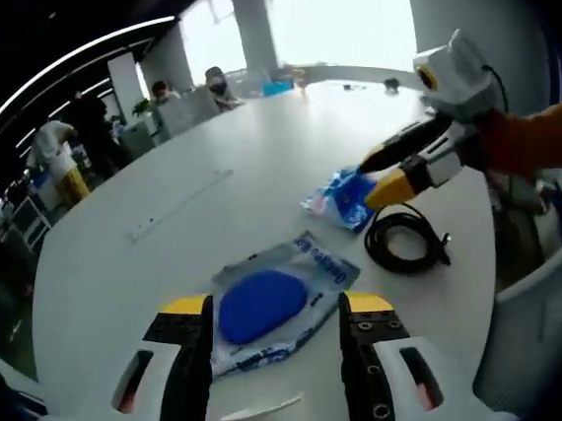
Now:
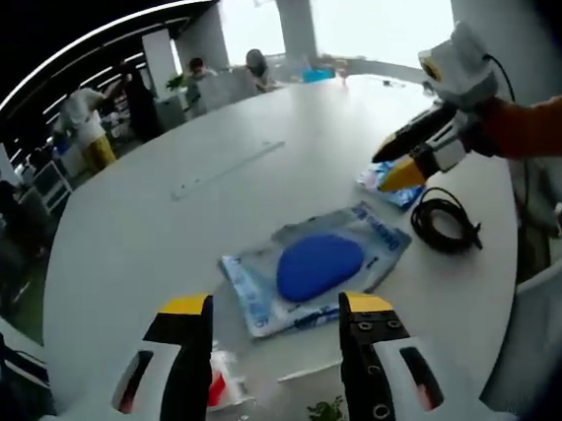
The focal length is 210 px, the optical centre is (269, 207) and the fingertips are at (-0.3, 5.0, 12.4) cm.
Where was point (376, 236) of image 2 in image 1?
[320, 269]
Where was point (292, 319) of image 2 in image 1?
[234, 362]
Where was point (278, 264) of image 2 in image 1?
[219, 308]
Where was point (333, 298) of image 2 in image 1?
[277, 338]
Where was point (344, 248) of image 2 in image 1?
[286, 286]
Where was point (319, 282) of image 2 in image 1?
[261, 323]
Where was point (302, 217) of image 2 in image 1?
[243, 255]
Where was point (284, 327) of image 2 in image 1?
[227, 369]
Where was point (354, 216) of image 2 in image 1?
[297, 249]
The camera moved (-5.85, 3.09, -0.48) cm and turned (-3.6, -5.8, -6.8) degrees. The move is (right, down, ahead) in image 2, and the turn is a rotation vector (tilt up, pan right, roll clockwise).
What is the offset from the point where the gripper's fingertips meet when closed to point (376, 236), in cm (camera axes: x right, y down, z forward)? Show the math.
Same point in image 1: (320, 269)
Lens distortion: too large to triangulate
Depth ≈ 24.1 cm
Right of the camera ≈ 13.5 cm
Down from the camera ≈ 3.6 cm
From the fingertips = (right, down, depth) − fingertips = (13.5, 3.6, 24.1) − (-0.3, 5.0, 12.4) = (13.8, -1.4, 11.7) cm
Would the fingertips close on that exact spot? no
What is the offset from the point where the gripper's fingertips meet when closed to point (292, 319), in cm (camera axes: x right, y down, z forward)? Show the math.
Same point in image 1: (234, 362)
Lens distortion: too large to triangulate
Depth ≈ 18.8 cm
Right of the camera ≈ 2.3 cm
Down from the camera ≈ 11.3 cm
From the fingertips = (right, down, depth) − fingertips = (2.3, 11.3, 18.8) − (-0.3, 5.0, 12.4) = (2.6, 6.3, 6.4) cm
Would the fingertips close on that exact spot? no
